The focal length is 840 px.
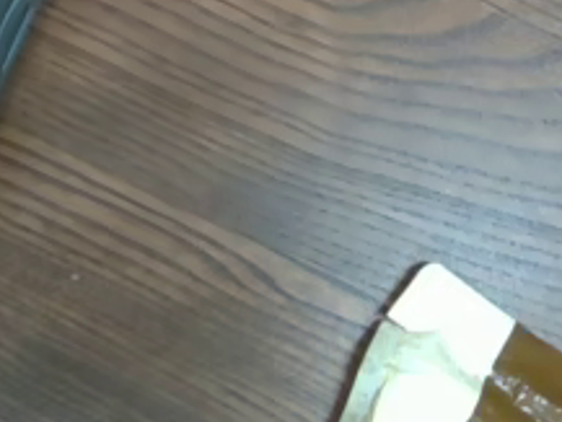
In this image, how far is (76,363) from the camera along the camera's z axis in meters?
0.324

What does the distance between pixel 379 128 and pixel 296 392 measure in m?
0.107

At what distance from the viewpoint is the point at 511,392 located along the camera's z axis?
1.055ft

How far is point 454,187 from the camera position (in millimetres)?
334

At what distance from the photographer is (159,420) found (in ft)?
1.065

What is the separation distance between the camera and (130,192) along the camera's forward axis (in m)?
0.328

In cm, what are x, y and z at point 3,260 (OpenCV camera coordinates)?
(-11.0, 1.9, 32.5)

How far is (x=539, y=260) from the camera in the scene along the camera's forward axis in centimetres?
33.4

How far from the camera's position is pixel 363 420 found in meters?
0.311

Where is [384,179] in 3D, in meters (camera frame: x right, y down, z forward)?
(0.039, -0.012, 0.333)

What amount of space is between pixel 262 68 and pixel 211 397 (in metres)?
0.130

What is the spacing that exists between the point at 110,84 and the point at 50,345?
0.348 feet

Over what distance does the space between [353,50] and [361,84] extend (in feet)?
0.045

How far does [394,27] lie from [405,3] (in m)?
0.010

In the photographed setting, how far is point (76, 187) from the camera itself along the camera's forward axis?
0.328 metres

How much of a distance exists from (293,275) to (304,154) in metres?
0.048

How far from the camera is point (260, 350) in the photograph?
32.8 cm

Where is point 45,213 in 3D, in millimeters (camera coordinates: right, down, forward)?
(-94, 1, 326)
